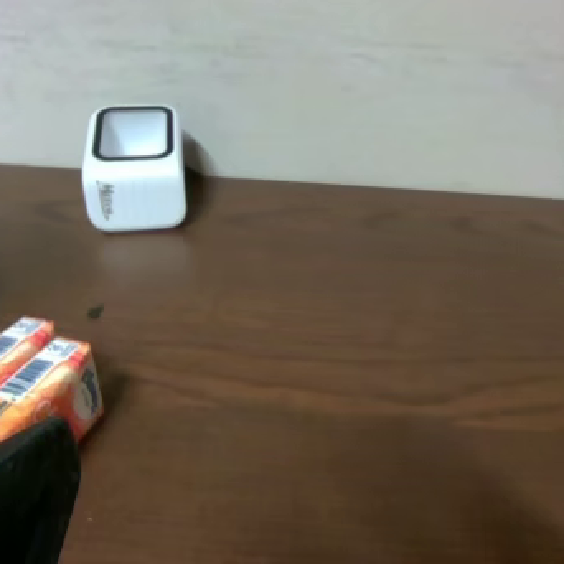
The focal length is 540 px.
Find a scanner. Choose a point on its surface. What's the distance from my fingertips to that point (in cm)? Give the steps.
Where the fingertips would meet: pixel (335, 461), depth ≈ 9.5 cm
Scanner: pixel (132, 167), depth ≈ 47.6 cm
Ahead = object depth − fingertip depth = 47.6 − 9.5 = 38.1 cm
Right of the fingertips ≈ -18.1 cm
Down from the fingertips ≈ -12.2 cm
Distance = √(ahead² + right² + down²) = √(38.1² + (-18.1)² + (-12.2)²) = 43.9 cm
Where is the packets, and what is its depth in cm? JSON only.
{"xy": [2, 390], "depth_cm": 25.4}
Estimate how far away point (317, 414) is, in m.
0.317
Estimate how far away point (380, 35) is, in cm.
53.3
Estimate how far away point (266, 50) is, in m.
0.546
